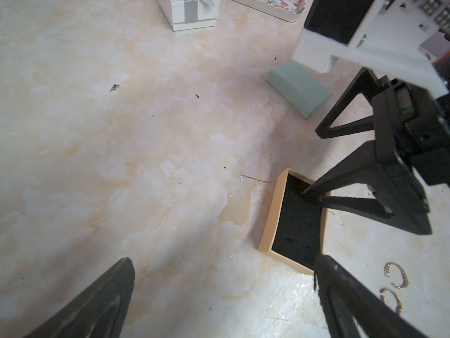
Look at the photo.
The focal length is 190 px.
(1) Is the black foam insert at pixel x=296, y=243 in the direction the gripper goes when it moves right in the camera image?
Solution: yes
(2) To spot the black foam insert near the beginning of an edge-to-edge sweep of the photo, should the sweep begin at the right or left edge?
Solution: right
